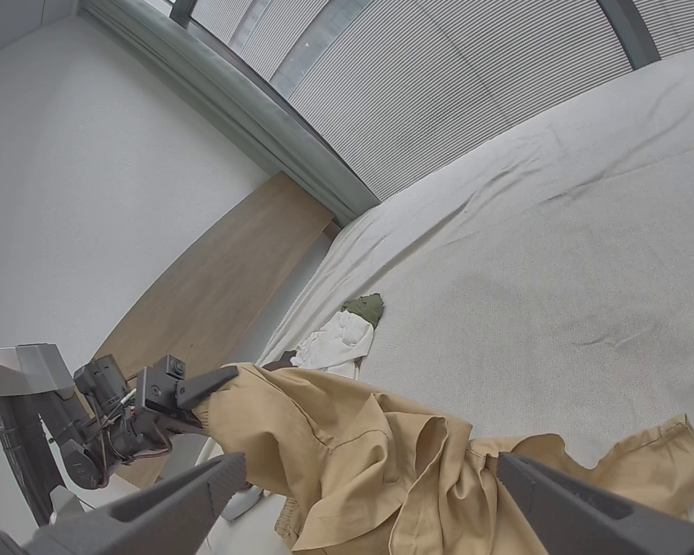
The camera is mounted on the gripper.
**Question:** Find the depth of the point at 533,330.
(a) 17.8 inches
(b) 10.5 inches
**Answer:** b

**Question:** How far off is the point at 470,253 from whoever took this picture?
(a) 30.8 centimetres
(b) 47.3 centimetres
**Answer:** b

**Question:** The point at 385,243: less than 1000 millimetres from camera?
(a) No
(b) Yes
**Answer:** b

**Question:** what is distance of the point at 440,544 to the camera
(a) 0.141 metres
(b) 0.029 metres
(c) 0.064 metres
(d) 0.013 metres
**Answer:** a

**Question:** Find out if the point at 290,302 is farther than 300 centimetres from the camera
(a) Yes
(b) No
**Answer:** b

